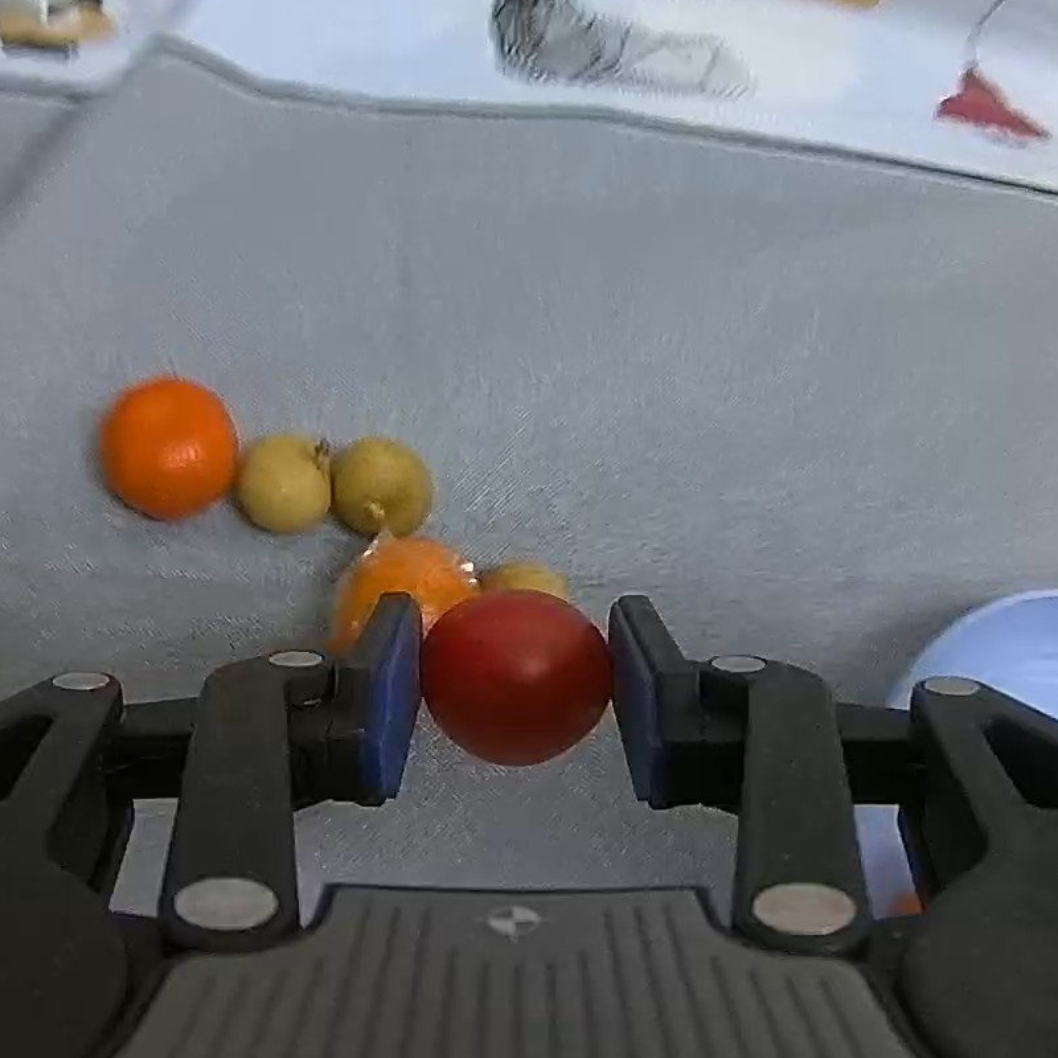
Input: Leave the leftmost of the two items and take the other. Which one gets taken, the yellow fruit at (279, 489) or the red fruit at (515, 668)?
Output: the red fruit
Input: Dragging a cursor across the photo from the right edge to the left edge, which would it pass first, the orange fruit at (168, 442) or the red fruit at (515, 668)?
Output: the red fruit
Input: Towing the yellow fruit at (279, 489) and the red fruit at (515, 668) away from the lens together, is the red fruit at (515, 668) the trailing one?
Output: yes
Input: With equal real widths, which would appear wider in the image: the red fruit at (515, 668) or the orange fruit at (168, 442)?
Output: the red fruit
Input: If you stood behind the camera looking the way it points, which hand would be on the side of the orange fruit at (168, 442): right or left?
Output: left
